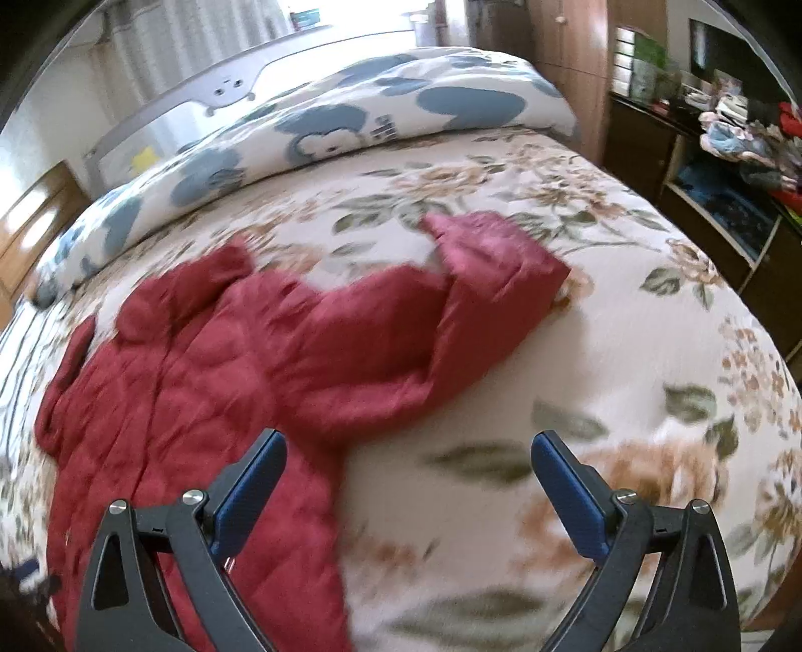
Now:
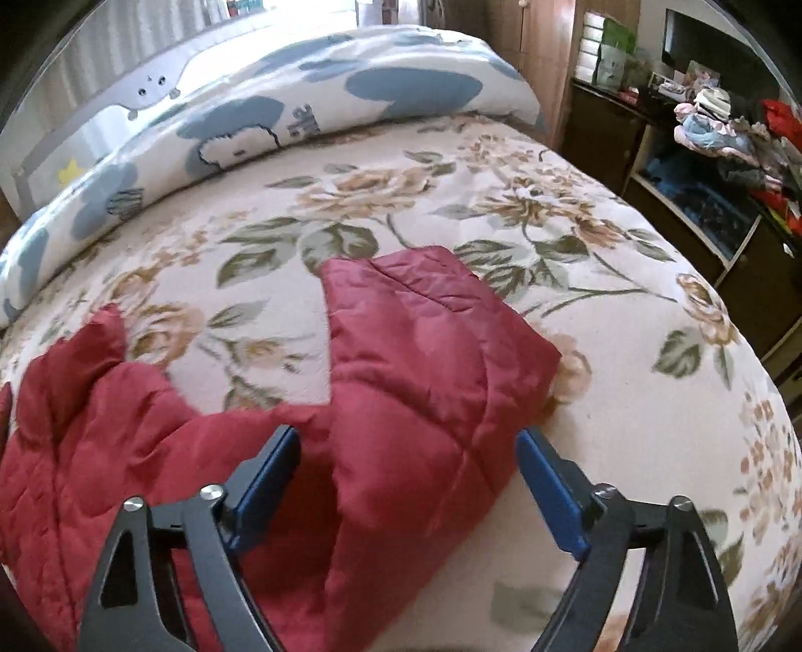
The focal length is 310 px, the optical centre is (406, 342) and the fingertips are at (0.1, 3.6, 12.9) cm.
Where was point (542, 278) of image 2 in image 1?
[563, 235]
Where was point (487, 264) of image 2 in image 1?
[526, 226]
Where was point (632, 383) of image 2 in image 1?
[623, 295]
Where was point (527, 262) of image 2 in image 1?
[553, 226]
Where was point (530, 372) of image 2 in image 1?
[547, 265]
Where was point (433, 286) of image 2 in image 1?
[491, 225]
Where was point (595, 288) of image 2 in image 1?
[599, 241]
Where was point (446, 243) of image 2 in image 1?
[499, 212]
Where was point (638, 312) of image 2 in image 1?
[630, 255]
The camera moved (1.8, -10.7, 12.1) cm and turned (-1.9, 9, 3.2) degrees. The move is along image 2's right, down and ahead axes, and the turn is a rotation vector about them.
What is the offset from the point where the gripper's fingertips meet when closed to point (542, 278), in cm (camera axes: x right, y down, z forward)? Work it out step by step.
Same point in image 1: (563, 235)
Lens distortion: too large to triangulate
Depth by eye ≈ 25.7 cm
Right of the camera ≈ 12.3 cm
Down from the camera ≈ -5.8 cm
Offset = (right, down, depth) − fingertips = (12.3, -5.8, 25.7) − (0.1, 3.6, 12.9) = (12.2, -9.4, 12.8) cm
Between the fingers? no
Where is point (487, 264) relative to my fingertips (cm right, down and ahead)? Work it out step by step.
Same point in image 1: (526, 226)
Lens distortion: too large to triangulate
Depth by eye ≈ 27.4 cm
Right of the camera ≈ 7.5 cm
Down from the camera ≈ -7.3 cm
Offset = (right, down, depth) − fingertips = (7.5, -7.3, 27.4) − (0.1, 3.6, 12.9) = (7.4, -10.9, 14.5) cm
Between the fingers? no
